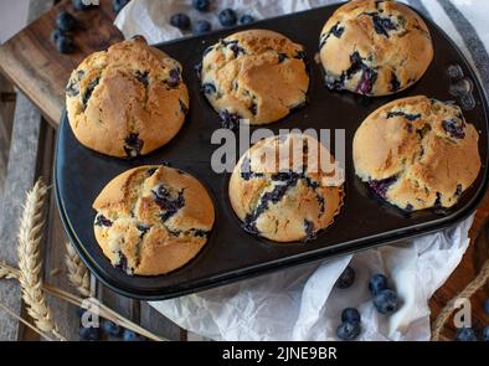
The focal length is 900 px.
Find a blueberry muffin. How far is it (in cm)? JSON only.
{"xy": [417, 153], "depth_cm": 55.0}
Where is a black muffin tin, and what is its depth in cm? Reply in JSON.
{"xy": [196, 158], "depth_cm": 56.8}
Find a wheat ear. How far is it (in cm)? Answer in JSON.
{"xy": [34, 259], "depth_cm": 55.6}
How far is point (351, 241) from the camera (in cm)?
54.8
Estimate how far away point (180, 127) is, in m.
0.572
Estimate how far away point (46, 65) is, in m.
0.648
